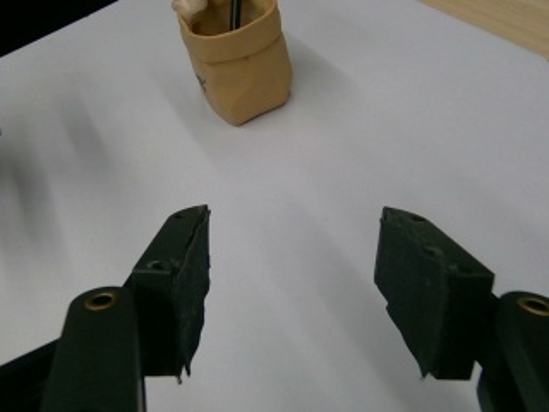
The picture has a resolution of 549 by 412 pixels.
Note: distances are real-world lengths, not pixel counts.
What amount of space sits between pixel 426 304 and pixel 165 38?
1.273 feet

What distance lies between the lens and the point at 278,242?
22.5 centimetres

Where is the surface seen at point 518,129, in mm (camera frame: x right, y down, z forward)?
(152, -48, 238)

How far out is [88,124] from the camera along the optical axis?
0.328 meters

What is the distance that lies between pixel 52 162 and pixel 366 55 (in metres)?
0.277

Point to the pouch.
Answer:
(241, 66)

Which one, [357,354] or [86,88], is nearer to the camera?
[357,354]

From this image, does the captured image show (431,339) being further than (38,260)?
No

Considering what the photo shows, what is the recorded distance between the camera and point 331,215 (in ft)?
0.750

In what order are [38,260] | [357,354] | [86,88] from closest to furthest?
[357,354]
[38,260]
[86,88]

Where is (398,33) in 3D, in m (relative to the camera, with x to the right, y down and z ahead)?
(0.103, -0.143, 0.312)

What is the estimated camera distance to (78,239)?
0.258 m

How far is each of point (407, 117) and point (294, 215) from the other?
0.349 feet

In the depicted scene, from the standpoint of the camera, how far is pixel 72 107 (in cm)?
34.6

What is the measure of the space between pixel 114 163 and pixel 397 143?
214 mm

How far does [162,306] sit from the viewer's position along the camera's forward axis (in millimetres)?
70

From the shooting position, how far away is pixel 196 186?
0.263 metres

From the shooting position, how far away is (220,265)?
225 millimetres
